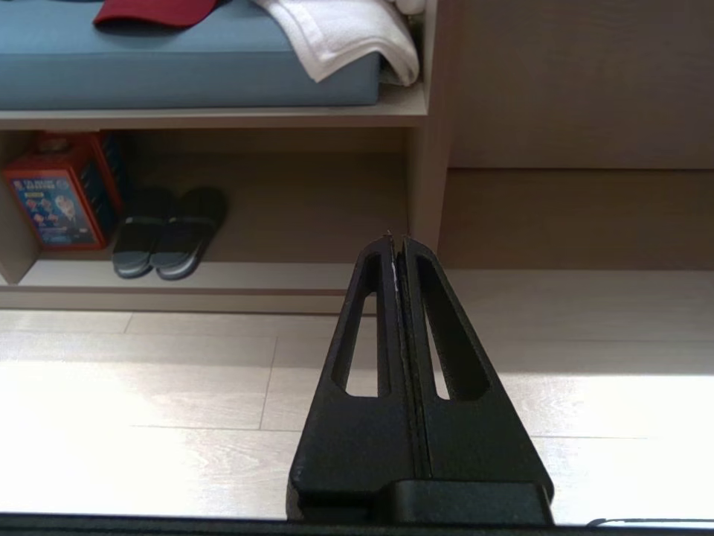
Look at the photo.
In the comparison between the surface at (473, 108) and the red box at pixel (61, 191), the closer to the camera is the red box at pixel (61, 191).
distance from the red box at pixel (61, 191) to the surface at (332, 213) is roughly 54.0 centimeters
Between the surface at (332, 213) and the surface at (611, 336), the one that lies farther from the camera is the surface at (332, 213).
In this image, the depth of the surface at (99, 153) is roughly 99.2 centimeters.
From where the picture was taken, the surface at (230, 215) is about 109.6 centimeters away.
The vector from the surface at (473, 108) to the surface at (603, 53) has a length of 30.7 centimeters.
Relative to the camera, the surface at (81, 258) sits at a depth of 99.5 centimeters.
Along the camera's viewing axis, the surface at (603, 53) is 111.0 centimeters out.
